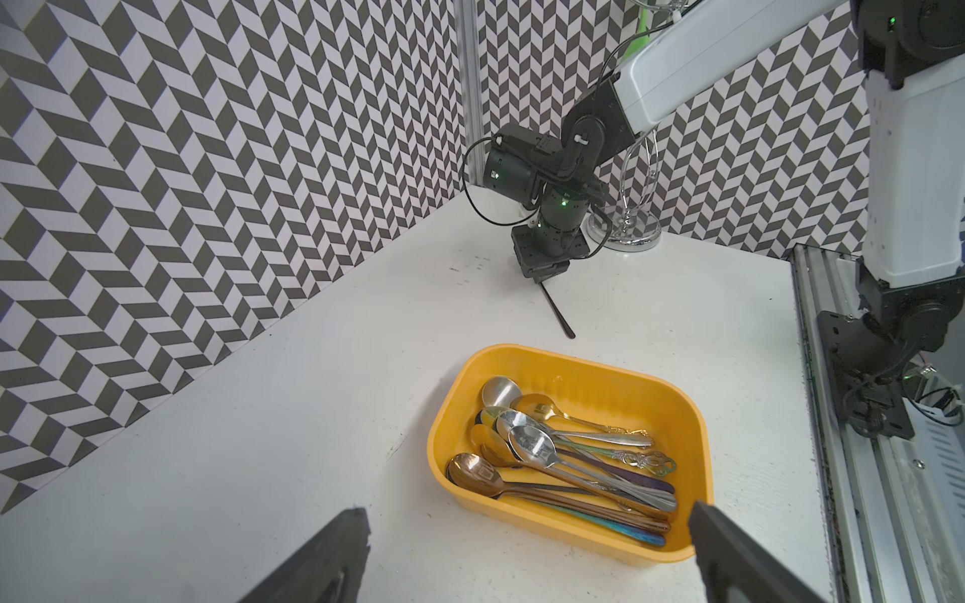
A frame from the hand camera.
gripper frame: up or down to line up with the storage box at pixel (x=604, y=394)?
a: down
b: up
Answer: a: down
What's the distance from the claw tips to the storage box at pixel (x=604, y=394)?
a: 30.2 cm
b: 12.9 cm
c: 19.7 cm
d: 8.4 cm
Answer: a: 30.2 cm
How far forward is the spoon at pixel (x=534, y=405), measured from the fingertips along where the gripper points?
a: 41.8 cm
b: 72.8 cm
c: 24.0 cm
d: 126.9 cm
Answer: c: 24.0 cm
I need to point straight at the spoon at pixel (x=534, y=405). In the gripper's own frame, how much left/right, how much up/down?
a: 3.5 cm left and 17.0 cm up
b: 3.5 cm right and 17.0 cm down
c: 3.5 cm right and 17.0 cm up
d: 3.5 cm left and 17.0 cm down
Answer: b: 3.5 cm right and 17.0 cm down
